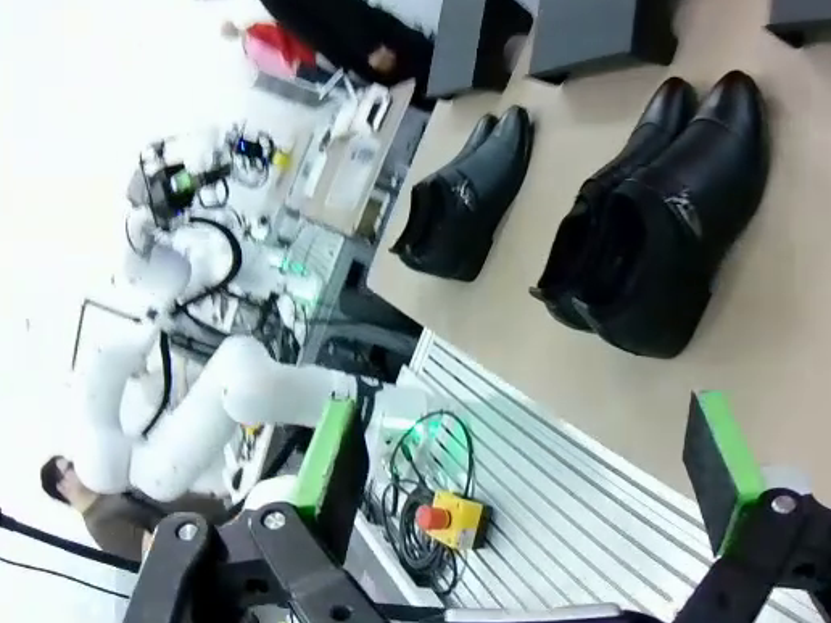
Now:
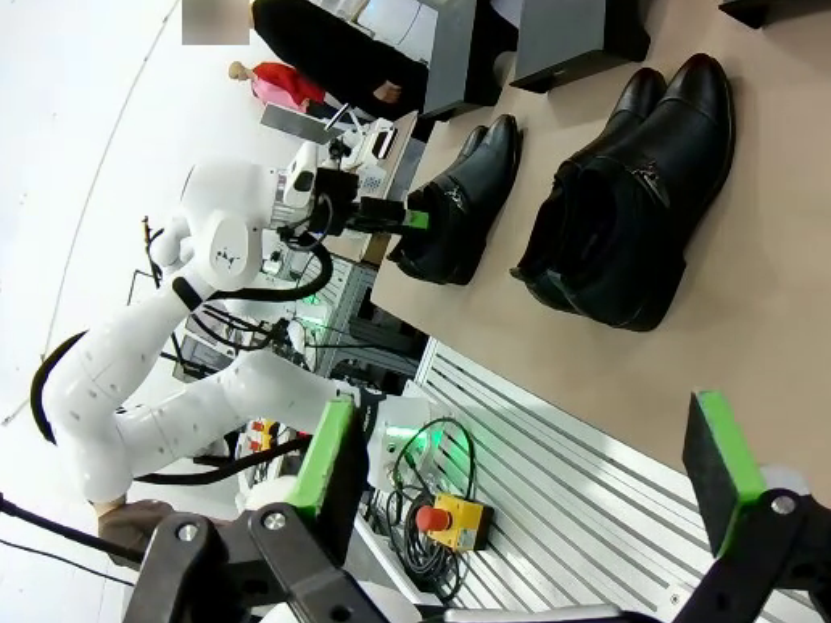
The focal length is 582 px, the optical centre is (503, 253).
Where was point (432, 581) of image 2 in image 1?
[428, 576]
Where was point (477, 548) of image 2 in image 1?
[476, 546]
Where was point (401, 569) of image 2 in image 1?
[397, 561]
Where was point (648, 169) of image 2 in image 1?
[682, 198]
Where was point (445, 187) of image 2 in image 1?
[453, 182]
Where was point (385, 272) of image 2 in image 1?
[385, 261]
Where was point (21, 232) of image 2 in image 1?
[8, 194]
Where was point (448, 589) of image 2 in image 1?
[445, 585]
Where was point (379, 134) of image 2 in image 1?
[373, 104]
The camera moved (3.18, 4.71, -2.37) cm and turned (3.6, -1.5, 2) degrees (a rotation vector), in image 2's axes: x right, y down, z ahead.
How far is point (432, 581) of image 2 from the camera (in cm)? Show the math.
In image 1: (428, 576)
Lens distortion: too large to triangulate
Depth by eye ≈ 86.4 cm
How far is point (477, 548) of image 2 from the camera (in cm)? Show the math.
In image 1: (476, 546)
Lens distortion: too large to triangulate
Depth by eye ≈ 81.4 cm
